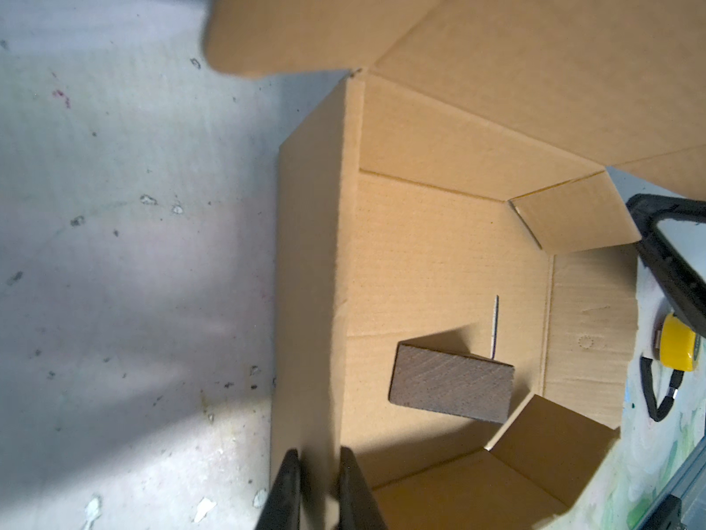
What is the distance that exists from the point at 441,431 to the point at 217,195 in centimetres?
16.7

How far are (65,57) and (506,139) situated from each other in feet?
0.48

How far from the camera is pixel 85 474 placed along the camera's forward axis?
0.08 m

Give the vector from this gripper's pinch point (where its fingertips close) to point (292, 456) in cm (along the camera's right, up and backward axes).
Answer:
(-0.6, 0.5, 0.6)

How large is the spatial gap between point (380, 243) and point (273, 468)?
4.05 inches

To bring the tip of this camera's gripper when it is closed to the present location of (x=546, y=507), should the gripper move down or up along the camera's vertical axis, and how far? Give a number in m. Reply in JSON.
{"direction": "down", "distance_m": 0.060}

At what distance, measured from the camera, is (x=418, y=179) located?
15.3 centimetres

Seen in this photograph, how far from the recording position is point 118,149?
9.1 cm

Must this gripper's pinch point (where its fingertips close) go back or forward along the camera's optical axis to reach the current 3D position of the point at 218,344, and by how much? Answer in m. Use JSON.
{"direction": "forward", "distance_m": 0.019}

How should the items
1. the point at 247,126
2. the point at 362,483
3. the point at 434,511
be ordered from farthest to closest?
the point at 434,511 > the point at 247,126 > the point at 362,483

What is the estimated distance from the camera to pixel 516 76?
0.08m

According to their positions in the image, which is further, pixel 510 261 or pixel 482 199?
pixel 510 261

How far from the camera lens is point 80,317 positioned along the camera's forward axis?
0.277 feet

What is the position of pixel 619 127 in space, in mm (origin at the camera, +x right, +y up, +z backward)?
(83, 40, -109)

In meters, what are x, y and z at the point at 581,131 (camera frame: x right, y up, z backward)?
(0.075, 0.041, -0.113)

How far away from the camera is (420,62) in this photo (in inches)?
2.93

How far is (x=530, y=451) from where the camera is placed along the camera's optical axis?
0.19m

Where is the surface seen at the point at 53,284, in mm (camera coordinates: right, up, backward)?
(-92, -5, -81)

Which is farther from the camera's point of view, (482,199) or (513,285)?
(513,285)

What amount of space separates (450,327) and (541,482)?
96 mm

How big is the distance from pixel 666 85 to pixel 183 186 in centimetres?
13.5

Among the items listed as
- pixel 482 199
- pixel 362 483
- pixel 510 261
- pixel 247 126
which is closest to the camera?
pixel 362 483

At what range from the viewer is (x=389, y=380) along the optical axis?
0.15 meters

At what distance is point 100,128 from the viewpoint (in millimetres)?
89

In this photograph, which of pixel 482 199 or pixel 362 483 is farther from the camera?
pixel 482 199

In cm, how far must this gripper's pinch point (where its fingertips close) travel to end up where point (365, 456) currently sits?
6.5
